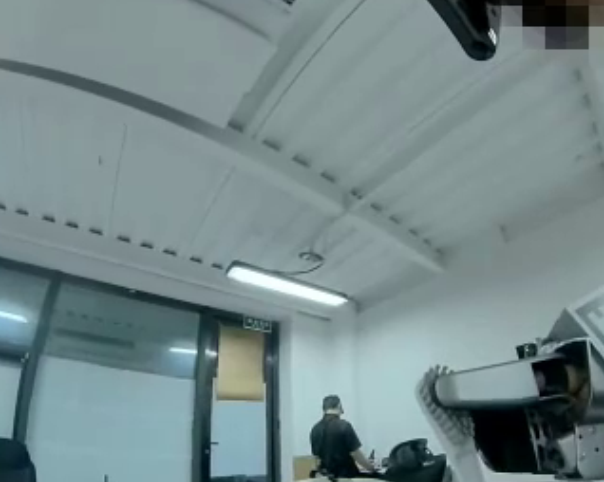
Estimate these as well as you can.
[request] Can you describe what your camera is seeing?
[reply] I see a room with a white beamed ceiling, a long lit lamp, dark-framed glass panels on the left, a person in dark clothes near the bottom, and some mechanical equipment on the right.
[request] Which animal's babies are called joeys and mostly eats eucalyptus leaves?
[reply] The koala.
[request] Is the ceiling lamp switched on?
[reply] Yes, it's lit.
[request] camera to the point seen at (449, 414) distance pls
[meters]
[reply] Estimated at 0.16 metres.
